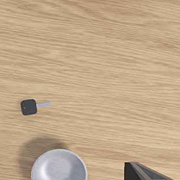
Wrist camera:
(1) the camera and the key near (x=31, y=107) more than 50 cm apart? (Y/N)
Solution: N
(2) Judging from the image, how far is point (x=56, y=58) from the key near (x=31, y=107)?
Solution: 9.4 cm
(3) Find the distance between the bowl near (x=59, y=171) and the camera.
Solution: 37.5 cm
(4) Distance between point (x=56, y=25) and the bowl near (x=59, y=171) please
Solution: 25.9 cm
